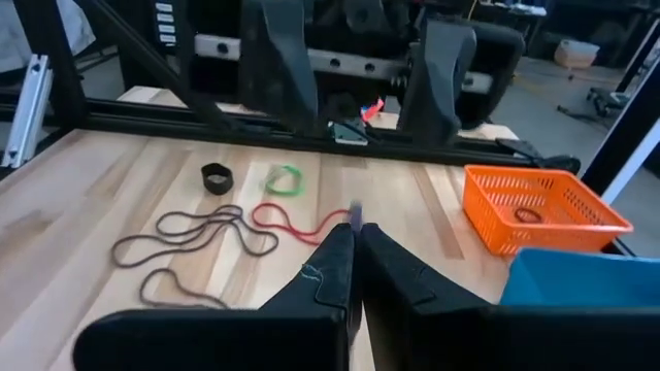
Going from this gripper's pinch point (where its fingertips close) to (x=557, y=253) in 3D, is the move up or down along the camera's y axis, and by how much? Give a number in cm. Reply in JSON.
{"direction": "down", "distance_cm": 4.4}

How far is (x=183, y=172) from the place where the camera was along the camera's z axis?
441 mm

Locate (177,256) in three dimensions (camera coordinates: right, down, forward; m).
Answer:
(-0.148, 0.072, 0.329)

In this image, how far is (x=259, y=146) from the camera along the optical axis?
0.518m

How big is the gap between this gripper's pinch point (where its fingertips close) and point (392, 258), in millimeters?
30

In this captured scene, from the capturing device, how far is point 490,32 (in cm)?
17.7

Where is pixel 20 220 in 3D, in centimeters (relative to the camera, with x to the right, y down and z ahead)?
(-31.7, 3.8, 34.2)

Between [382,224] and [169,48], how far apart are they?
4.967 ft

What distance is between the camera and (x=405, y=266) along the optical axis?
2.94 inches

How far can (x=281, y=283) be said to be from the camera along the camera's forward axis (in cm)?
31.6

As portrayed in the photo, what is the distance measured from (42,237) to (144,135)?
21.9cm

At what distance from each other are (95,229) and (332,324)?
0.393m

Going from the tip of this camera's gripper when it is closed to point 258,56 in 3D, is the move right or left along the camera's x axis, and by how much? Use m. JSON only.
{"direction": "left", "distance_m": 0.044}

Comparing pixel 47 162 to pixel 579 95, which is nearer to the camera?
pixel 47 162

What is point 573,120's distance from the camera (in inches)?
124.66

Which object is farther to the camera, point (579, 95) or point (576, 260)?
point (579, 95)

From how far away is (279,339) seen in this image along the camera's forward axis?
34mm

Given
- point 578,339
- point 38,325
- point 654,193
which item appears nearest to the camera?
point 578,339

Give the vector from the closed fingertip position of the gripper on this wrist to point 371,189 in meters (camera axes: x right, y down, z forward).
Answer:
(0.048, -0.010, 0.350)

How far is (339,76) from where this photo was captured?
192mm

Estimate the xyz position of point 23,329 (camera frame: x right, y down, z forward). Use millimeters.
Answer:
(-233, 112, 254)

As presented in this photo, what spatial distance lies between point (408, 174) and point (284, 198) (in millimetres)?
194

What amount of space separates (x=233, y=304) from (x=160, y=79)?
1.116ft

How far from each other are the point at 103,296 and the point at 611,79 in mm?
5195

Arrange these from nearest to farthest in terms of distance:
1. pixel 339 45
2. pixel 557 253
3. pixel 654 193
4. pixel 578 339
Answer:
1. pixel 578 339
2. pixel 339 45
3. pixel 557 253
4. pixel 654 193

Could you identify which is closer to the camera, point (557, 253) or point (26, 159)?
point (557, 253)

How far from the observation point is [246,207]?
0.400 m
